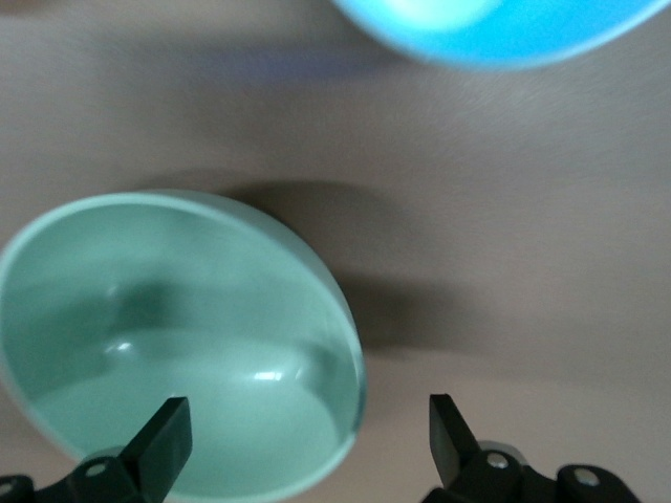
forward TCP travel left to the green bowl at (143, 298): 2.6 cm.
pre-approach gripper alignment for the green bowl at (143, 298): 7.8 cm to the left, then 3.6 cm up.
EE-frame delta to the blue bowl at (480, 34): 5.4 cm to the right, then 13.1 cm up, then 2.6 cm back.
